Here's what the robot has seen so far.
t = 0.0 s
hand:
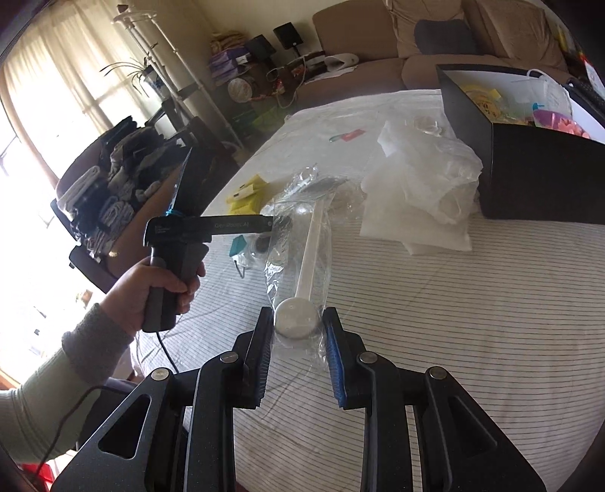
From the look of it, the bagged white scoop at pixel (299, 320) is 11.2 centimeters from the camera.
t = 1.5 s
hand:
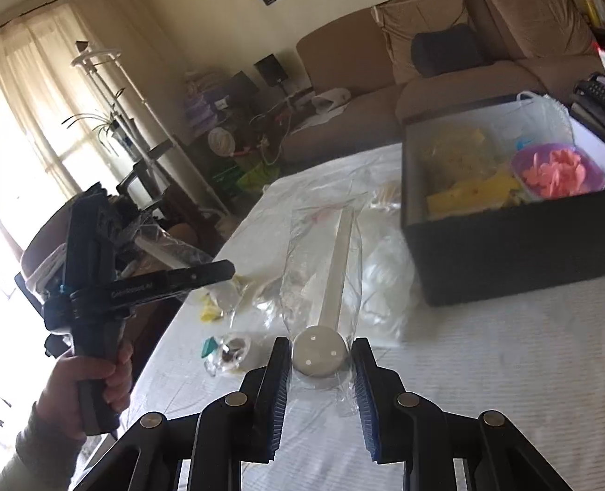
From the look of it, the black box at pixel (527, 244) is 21.3 centimeters from the camera.
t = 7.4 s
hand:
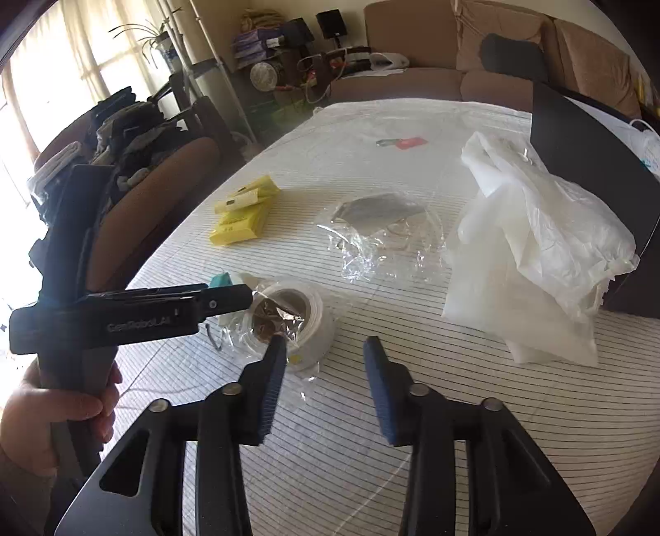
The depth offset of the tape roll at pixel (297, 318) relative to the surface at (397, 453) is 5.3 centimeters.
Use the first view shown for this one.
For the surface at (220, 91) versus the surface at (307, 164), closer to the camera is the surface at (307, 164).
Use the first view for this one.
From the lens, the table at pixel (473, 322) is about 16.1 centimeters away.
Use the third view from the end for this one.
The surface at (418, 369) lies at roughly 16.3 centimeters from the camera.
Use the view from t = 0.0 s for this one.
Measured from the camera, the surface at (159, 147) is 91.6 centimeters away.
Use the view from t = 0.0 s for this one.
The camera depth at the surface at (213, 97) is 115.5 centimeters.
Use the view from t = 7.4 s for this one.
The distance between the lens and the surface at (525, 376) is 11.4 centimeters.
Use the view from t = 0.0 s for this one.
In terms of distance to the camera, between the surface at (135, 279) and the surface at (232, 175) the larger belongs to the surface at (232, 175).
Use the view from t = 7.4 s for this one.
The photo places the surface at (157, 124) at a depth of 72.7 centimeters.
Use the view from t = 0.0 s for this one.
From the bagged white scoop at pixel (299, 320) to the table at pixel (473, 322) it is 17.0 centimeters.
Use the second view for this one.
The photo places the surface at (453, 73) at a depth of 101.1 centimeters.
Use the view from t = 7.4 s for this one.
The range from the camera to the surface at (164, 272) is 29.4 centimeters.
